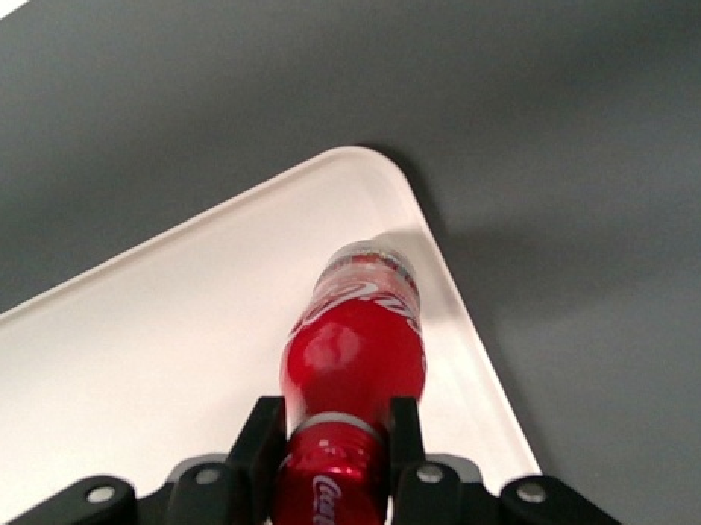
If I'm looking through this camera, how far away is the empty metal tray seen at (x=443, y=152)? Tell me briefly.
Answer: The camera can't see the empty metal tray from here.
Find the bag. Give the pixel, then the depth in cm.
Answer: This photo doesn't show any bag.
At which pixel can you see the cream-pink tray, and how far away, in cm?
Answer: (x=100, y=349), 36.6 cm
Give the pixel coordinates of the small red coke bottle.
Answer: (x=348, y=364)
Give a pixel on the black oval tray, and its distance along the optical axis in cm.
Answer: I'd need a view that shows the black oval tray, and this one doesn't.
